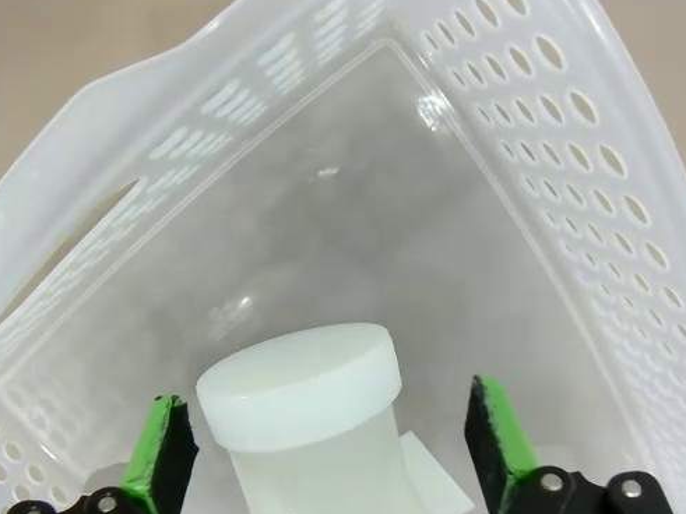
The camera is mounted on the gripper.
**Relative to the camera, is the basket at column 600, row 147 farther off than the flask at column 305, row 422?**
no

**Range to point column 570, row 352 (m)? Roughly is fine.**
0.17 m

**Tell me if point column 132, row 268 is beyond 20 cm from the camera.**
no

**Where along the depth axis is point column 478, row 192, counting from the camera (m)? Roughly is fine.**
0.15 m

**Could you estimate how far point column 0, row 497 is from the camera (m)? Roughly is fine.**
0.13 m

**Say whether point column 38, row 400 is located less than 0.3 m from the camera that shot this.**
yes

